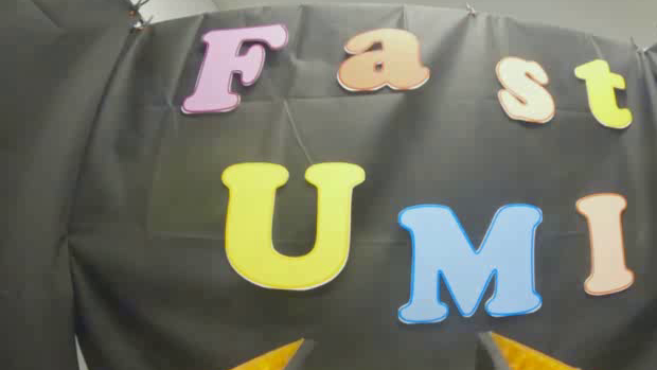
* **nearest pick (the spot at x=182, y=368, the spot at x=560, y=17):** the spot at x=182, y=368
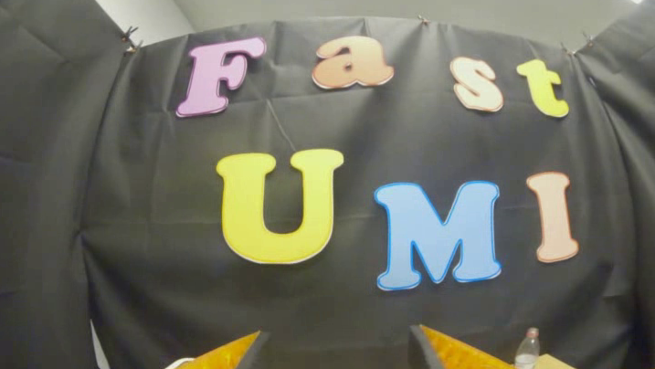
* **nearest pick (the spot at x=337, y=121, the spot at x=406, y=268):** the spot at x=406, y=268
